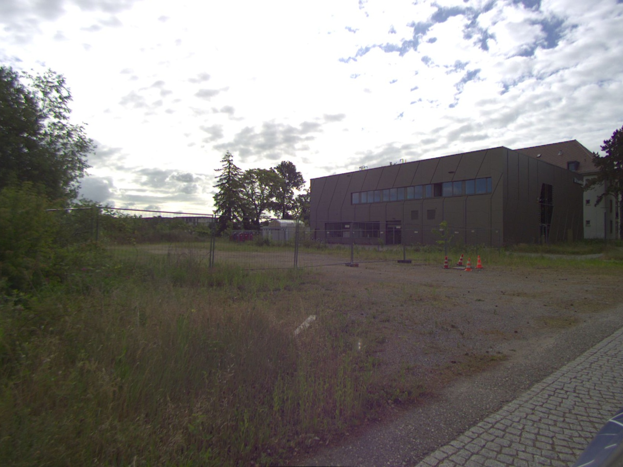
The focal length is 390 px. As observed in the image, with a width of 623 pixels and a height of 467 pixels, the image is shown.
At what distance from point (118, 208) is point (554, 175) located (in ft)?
168

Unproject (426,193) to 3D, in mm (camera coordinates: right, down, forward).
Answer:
(13682, -4502, 45745)

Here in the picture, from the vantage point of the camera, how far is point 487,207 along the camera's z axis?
39.9 metres

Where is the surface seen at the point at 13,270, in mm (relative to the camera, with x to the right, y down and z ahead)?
(-4858, 580, 6291)

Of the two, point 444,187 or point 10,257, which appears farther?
point 444,187

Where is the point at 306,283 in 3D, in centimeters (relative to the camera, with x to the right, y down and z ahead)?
(-14, 142, 1132)

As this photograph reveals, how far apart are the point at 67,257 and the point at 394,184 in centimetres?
4388

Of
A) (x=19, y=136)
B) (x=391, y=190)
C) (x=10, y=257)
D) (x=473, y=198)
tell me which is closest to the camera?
(x=10, y=257)

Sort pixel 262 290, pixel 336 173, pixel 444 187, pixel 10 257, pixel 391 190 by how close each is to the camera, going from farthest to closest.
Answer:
pixel 336 173 → pixel 391 190 → pixel 444 187 → pixel 262 290 → pixel 10 257

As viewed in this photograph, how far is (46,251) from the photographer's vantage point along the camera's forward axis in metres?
7.24

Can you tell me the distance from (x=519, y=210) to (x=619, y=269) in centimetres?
2524

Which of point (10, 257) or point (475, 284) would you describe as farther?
point (475, 284)

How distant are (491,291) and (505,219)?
32.2 m

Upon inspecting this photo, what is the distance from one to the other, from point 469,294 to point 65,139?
13435mm

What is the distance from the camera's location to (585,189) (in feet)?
206

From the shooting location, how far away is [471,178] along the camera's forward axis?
141 feet

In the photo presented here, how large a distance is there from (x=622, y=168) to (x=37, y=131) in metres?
71.3

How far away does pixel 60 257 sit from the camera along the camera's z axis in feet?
27.1

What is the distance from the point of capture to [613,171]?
58.4 meters

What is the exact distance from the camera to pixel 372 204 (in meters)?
51.5

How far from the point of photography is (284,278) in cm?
1183

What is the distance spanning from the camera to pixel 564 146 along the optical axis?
7449 cm
